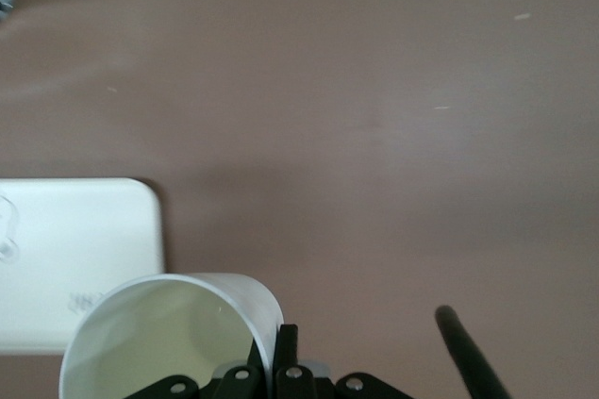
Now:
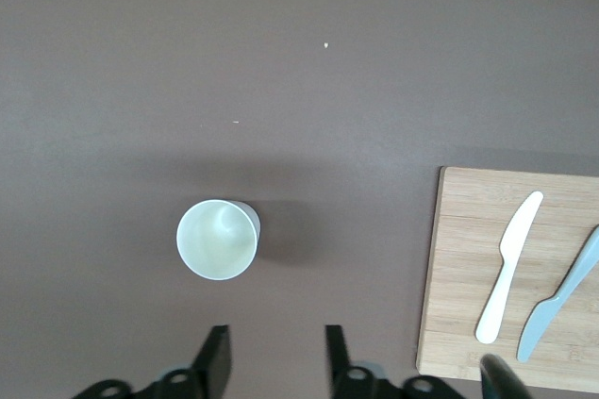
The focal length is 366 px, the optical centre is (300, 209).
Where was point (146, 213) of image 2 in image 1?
[368, 213]
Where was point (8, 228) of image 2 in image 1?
[230, 255]
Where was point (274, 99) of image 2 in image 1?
[480, 79]
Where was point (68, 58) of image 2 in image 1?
[270, 77]
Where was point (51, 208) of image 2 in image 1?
[270, 228]
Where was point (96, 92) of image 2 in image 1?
[303, 106]
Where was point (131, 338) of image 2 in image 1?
[366, 337]
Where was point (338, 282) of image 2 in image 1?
[564, 242]
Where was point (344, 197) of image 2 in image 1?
[561, 160]
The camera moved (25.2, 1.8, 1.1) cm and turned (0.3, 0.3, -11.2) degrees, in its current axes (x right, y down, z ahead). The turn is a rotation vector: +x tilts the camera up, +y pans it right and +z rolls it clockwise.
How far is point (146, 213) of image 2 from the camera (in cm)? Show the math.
Match in image 1: (368, 213)
Lens distortion: small
Corrected for the turn = (368, 213) rotated by (-0.3, -0.3, 11.2) degrees = (364, 228)
Disparity in x = 364 - 146 = 218 px
Pixels from centre = 364 - 300 = 64 px
Depth = (focal length * move right - pixels from centre * move ahead) / disparity = (366 * 25.2 - 64 * 1.1) / 218 = (9223.2 - 70.4) / 218 = 9152.8 / 218 = 42.0 cm
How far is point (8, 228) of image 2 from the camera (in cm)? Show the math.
Match in image 1: (230, 255)
Lens distortion: small
Corrected for the turn = (230, 255) rotated by (-0.3, -0.3, 11.2) degrees = (220, 242)
Disparity in x = 220 - 8 = 212 px
Pixels from centre = 220 - 300 = -80 px
Depth = (focal length * move right - pixels from centre * move ahead) / disparity = (366 * 25.2 - (-80) * 1.1) / 212 = (9223.2 - (-88)) / 212 = 9311.2 / 212 = 43.9 cm
